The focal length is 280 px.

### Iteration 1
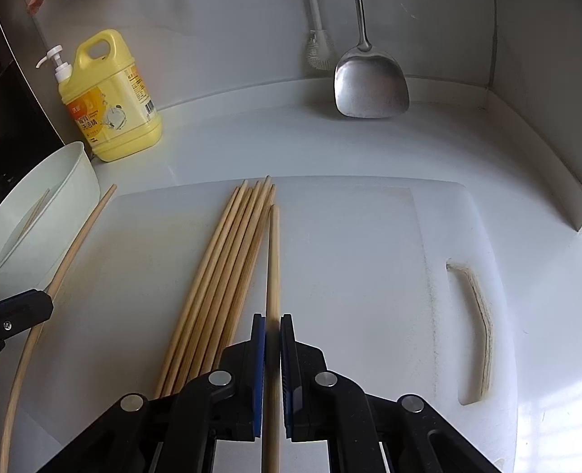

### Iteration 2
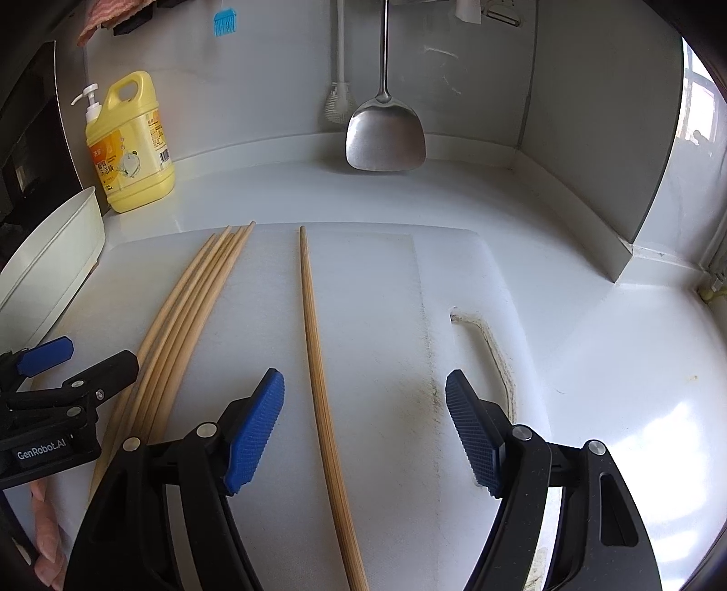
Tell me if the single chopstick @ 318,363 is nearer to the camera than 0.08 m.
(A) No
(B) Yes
(A)
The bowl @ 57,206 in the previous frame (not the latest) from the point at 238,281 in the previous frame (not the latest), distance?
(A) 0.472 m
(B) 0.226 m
(B)
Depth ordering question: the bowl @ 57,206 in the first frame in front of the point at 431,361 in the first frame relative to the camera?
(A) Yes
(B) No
(B)
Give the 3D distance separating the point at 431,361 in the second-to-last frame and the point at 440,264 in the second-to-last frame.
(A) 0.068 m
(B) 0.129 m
(A)
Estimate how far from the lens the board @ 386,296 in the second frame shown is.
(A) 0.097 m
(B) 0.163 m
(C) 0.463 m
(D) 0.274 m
(B)
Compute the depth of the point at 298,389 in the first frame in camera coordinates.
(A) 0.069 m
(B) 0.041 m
(A)
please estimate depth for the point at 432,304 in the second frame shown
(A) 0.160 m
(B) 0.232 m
(A)
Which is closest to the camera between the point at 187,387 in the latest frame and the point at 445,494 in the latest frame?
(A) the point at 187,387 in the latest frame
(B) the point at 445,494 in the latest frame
(B)
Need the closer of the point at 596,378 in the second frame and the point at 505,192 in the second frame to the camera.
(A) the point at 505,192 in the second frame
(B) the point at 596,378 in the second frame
(B)
